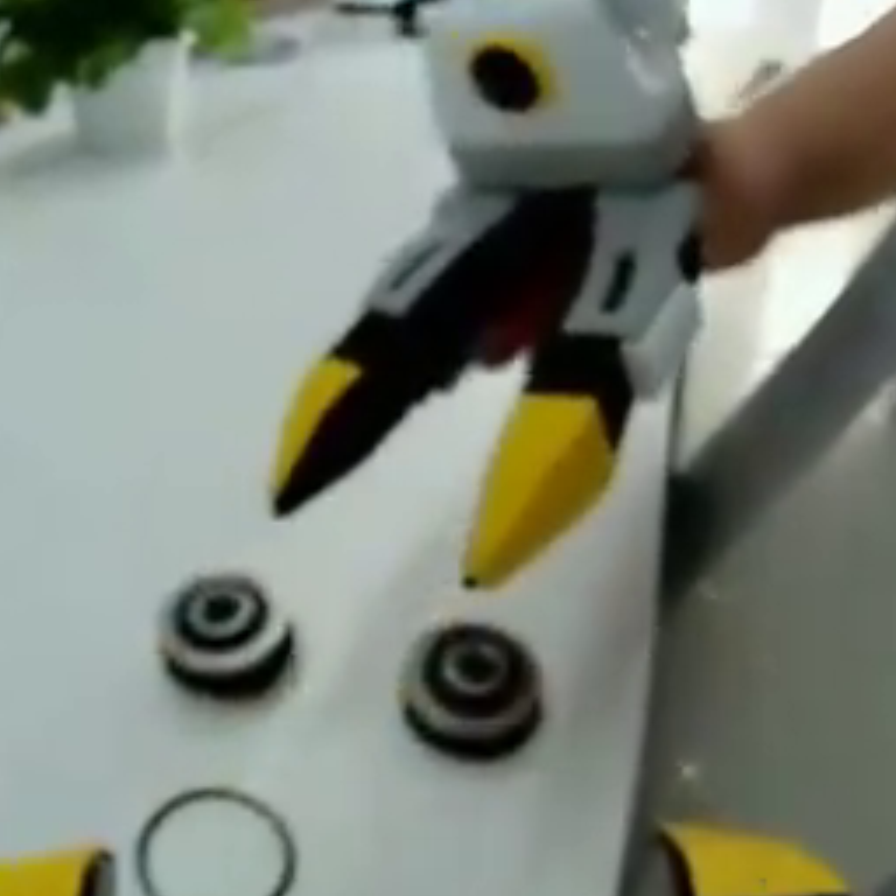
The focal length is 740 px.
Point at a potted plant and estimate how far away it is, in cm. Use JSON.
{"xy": [92, 12], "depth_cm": 60.9}
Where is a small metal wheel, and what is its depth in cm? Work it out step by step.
Position in the image: (467, 680)
Edges: (404, 691), (540, 691)
Apparent size = 540 - 404 = 136 px
Physical size ~ 4.0 cm
Depth = focal length * physical size / apparent size = 740 * 4.0 / 136 = 21.8 cm
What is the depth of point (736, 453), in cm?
28.6
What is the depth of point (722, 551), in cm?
29.4
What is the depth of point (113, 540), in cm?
28.1
